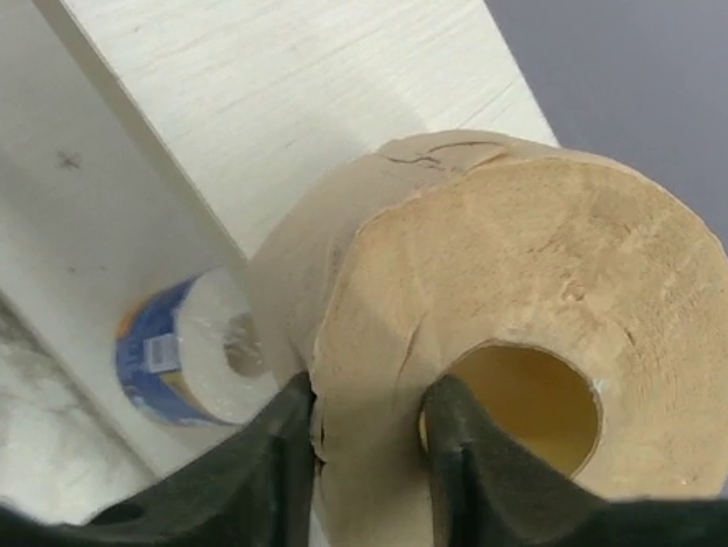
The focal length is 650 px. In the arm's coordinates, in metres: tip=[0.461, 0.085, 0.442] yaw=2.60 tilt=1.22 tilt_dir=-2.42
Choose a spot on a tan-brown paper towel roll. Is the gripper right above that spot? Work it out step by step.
Tan-brown paper towel roll: pixel (445, 246)
Spot straight below the gripper: (3, 430)
Gap right in the picture ≈ -0.005 m, ignoring height (the point only appears right of the landing spot because of the viewpoint)
Gap up in the picture ≈ 0.025 m
Picture right, in the arm's axes = (cos(yaw), sin(yaw)) = (cos(2.60), sin(2.60)) = (-0.857, 0.516)
Picture up, in the arm's axes = (-sin(yaw), cos(yaw)) = (-0.516, -0.857)
Move = gap right × picture right + gap up × picture up = -0.005 × (-0.857, 0.516) + 0.025 × (-0.516, -0.857) = (-0.009, -0.024) m
Target = tip + move = (0.461, 0.085) + (-0.009, -0.024) = (0.452, 0.061) m
Length of the move = √((-0.009)² + (-0.024)²) = 0.026 m
Lined up (within 0.02 m)? 0.026 ≥ 0.02, so no
